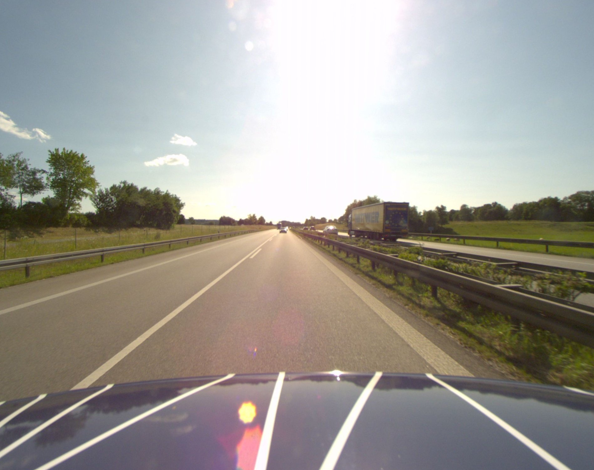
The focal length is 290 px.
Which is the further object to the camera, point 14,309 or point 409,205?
point 409,205

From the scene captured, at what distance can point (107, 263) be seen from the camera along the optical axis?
1374cm

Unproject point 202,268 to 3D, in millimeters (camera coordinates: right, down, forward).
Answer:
(-3968, 1380, 11713)

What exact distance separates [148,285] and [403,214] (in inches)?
938

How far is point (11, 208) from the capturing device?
33785 millimetres

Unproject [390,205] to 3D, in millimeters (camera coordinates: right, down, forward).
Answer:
(8799, -2813, 27757)

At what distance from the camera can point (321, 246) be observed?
2223 centimetres

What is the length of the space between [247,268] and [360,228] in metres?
28.7

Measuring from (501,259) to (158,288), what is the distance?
15.5 meters

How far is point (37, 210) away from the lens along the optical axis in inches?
1465

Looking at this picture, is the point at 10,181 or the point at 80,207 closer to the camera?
the point at 10,181

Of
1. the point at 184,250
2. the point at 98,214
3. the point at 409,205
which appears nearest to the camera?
the point at 184,250

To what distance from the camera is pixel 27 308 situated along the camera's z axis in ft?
20.4

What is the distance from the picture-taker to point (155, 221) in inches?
2907

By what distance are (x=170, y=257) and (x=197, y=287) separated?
9369mm

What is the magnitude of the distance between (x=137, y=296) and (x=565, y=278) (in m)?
12.6

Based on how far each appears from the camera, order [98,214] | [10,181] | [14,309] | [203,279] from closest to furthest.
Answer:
[14,309], [203,279], [10,181], [98,214]

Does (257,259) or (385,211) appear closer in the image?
(257,259)

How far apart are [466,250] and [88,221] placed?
183 ft

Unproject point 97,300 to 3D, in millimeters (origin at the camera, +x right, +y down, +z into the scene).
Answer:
(-4894, 1603, 6790)

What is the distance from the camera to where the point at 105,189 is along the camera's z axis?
177ft

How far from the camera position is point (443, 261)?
24.6ft

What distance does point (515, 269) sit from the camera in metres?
11.2
